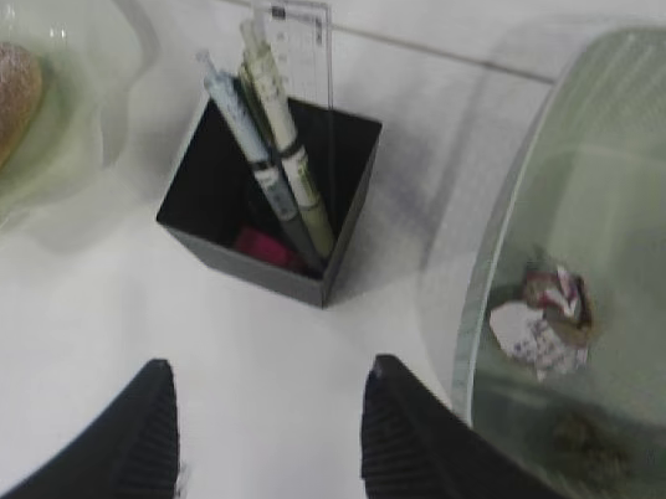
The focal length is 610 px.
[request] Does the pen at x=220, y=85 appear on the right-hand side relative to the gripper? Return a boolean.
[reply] false
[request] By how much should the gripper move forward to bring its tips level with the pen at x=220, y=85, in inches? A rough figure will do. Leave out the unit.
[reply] 6
